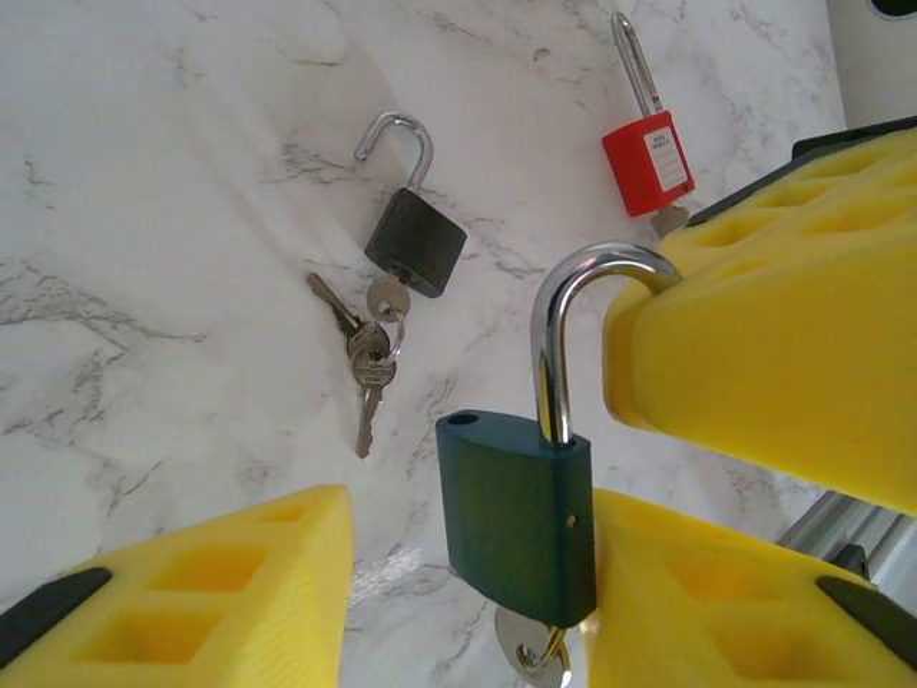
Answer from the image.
**Which side edge of the image is the red padlock at (x=648, y=161) close to, left or right?
[A] right
[B] left**
A

**If the robot finishes with the red padlock at (x=648, y=161) and moves on to the black padlock at (x=414, y=241), is its sideways motion in the image to the right or left?
[A] right
[B] left**
B

